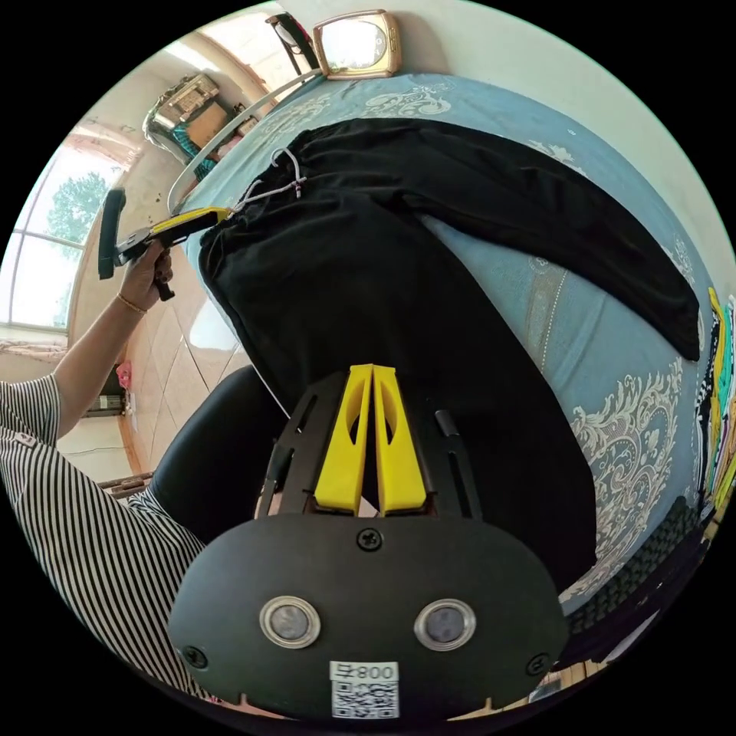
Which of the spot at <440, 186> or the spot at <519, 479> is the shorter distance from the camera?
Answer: The spot at <519, 479>.
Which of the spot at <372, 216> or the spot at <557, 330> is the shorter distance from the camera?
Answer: The spot at <557, 330>.
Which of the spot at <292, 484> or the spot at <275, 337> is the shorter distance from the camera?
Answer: The spot at <292, 484>.
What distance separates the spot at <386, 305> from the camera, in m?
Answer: 0.219 m.
